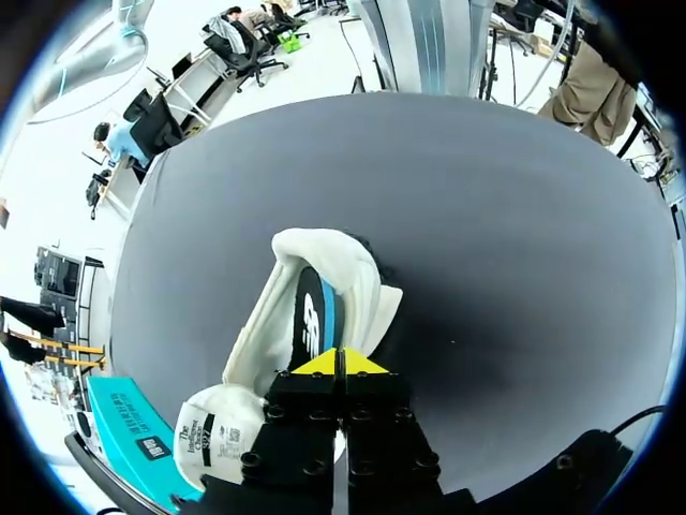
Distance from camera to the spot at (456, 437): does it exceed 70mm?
yes
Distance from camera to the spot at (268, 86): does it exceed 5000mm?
no
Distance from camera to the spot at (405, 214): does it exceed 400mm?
no
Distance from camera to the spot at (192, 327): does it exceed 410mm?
no
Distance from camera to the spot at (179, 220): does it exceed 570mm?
no
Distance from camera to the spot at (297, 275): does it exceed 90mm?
yes
